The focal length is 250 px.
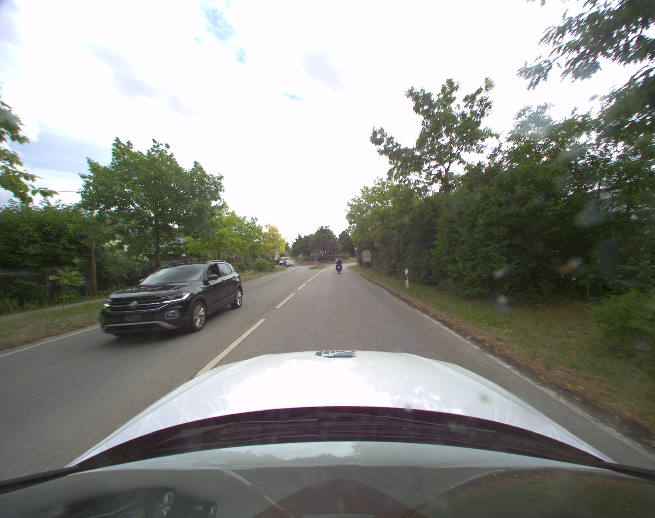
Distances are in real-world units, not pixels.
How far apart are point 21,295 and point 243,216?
13.6 m

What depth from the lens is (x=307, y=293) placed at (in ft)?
35.1

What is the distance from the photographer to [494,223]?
7438 mm

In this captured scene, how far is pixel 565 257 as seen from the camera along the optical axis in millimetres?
7345

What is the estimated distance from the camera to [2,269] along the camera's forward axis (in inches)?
424

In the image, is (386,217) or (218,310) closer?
(218,310)

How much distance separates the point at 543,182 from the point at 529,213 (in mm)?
1027

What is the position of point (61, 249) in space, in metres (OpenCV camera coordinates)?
(-15.20, -0.46, 13.77)

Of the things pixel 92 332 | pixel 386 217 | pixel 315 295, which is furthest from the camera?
pixel 386 217

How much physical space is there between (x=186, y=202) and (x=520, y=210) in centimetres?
1359

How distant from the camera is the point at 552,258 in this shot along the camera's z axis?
272 inches

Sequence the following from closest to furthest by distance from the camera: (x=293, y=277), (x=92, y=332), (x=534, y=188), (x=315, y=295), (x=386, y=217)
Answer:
(x=92, y=332) < (x=534, y=188) < (x=315, y=295) < (x=386, y=217) < (x=293, y=277)

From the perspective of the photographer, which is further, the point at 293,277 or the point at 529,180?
the point at 293,277

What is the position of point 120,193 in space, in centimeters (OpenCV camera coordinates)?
(-845, -253, 979)

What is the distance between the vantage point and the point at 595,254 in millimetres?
6514

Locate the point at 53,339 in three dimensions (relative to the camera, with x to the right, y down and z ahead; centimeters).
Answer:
(-619, 180, 546)

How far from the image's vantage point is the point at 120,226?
42.3 feet

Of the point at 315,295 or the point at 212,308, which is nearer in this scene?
the point at 212,308

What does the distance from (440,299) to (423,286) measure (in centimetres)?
338

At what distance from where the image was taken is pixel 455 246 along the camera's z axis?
8729 millimetres

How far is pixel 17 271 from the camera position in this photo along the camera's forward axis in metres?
12.4

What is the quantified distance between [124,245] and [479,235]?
14868 mm

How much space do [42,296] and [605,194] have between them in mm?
23126
